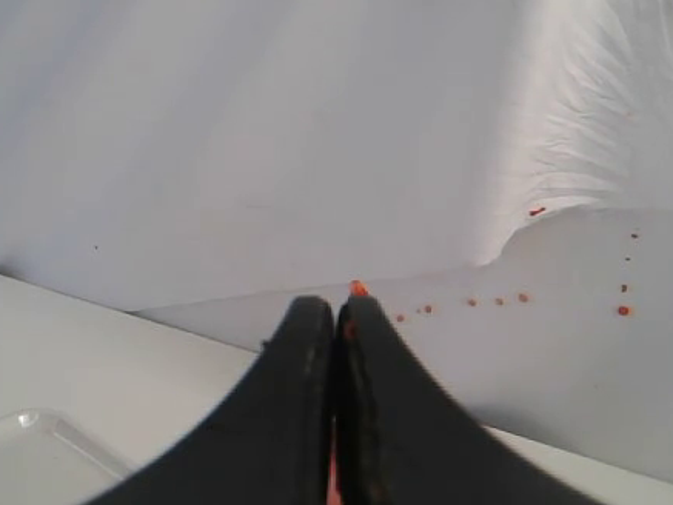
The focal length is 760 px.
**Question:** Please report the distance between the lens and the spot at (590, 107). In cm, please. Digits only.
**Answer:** 56.7

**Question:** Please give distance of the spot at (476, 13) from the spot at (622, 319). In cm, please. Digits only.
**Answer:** 28.0

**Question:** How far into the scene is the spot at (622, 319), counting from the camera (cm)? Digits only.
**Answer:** 64.4

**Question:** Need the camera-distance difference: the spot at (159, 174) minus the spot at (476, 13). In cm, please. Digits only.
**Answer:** 17.8

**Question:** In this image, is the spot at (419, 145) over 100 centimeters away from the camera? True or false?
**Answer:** false

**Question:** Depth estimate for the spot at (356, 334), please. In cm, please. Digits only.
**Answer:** 10.3

